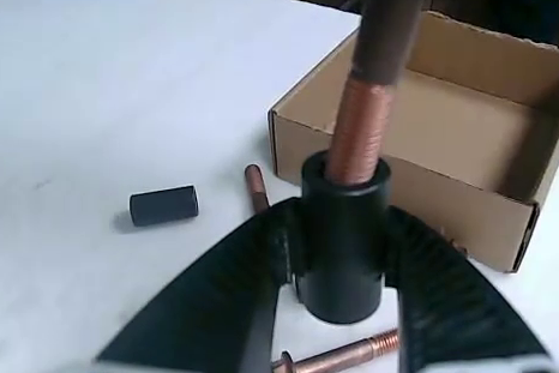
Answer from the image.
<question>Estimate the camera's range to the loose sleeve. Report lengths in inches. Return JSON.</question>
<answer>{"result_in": 11.6}</answer>
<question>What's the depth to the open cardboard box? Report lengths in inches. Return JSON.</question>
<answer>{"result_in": 10.7}</answer>
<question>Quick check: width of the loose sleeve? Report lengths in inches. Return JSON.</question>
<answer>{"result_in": 0.8}</answer>
